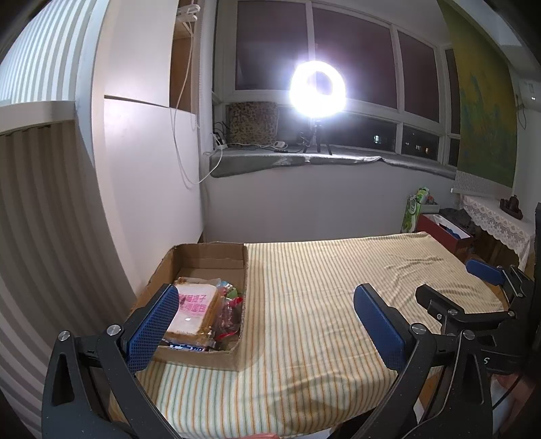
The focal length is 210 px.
1. Q: distance between the brown cardboard box at column 237, row 358 and the pink label at column 198, row 309? Tell me briefly.
They're about 0.084 metres apart.
2. Of the two, the pink label at column 198, row 309 and the brown cardboard box at column 237, row 358, which is closest to the camera? Tell me briefly.
I'd say the brown cardboard box.
3. Need the closer of the striped table at column 321, row 304 and the point at column 409, row 263 to the camera. Tell me briefly.
It looks like the striped table at column 321, row 304 is nearer.
4. Work out how far the point at column 339, row 97 is from the camera's viewpoint. Tell me briefly.
Estimated at 0.805 metres.
5. The point at column 321, row 152 is how far from the camera? Tell me briefly.
0.944 metres or so.
6. Depth to the point at column 344, row 324, please. Tell me briefly.
Depth: 0.296 metres.
